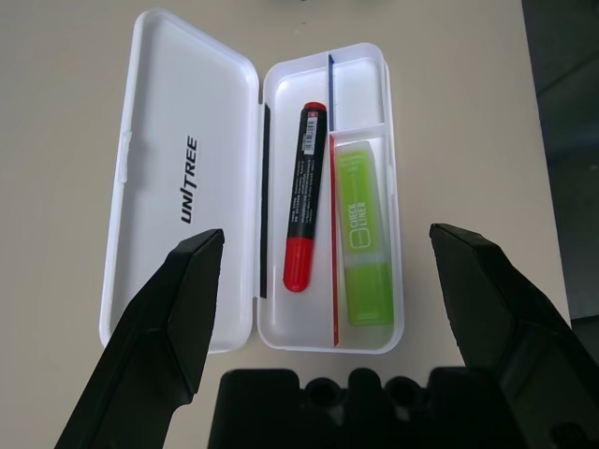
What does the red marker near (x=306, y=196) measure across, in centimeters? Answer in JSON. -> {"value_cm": 1.8}
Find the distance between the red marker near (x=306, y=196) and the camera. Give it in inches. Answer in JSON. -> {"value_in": 9.2}
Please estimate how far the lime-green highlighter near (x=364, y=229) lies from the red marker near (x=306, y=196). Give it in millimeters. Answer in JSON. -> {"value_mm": 42}
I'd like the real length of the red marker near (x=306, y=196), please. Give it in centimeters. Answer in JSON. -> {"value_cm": 12.5}
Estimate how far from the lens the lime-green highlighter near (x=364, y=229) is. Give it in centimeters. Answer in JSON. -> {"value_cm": 22.5}
